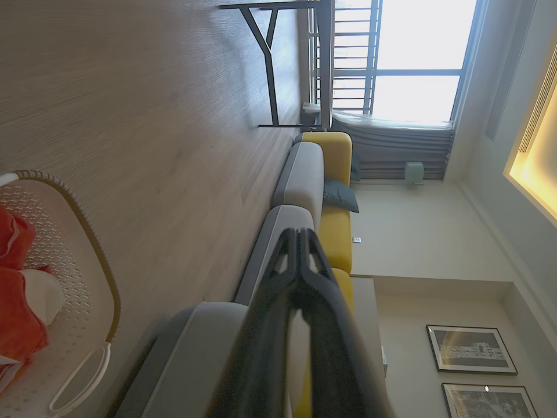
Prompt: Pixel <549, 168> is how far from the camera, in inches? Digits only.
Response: 91.5

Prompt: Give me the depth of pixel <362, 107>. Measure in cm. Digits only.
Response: 395.9

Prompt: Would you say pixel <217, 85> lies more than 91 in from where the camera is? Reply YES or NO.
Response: NO

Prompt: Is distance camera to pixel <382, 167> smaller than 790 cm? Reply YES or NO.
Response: YES

